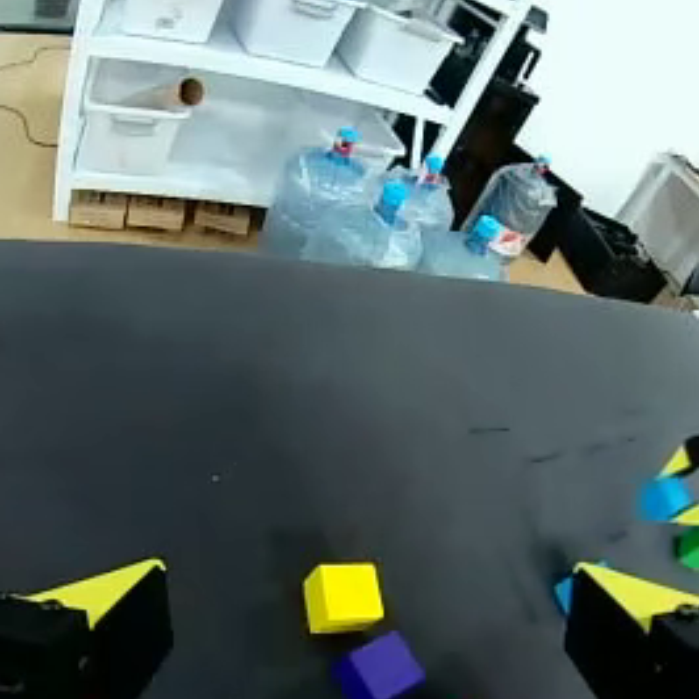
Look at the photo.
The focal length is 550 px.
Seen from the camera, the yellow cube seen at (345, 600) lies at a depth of 25.7cm.
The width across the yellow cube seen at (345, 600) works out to 3.7cm.
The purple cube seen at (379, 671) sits 23.7cm from the camera.
